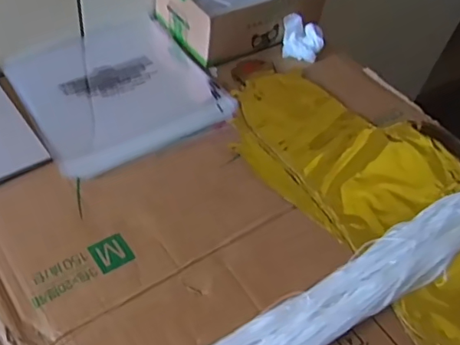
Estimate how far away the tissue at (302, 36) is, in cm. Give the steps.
Endpoints: (298, 14), (298, 61)
Physical size ≈ 5.8 cm
Size in the image = 61 − 14 = 47 px
Focal length ≈ 520 px
Depth = focal length × physical size ÷ size in the image = 520 × 5.8 ÷ 47 = 64.2 cm
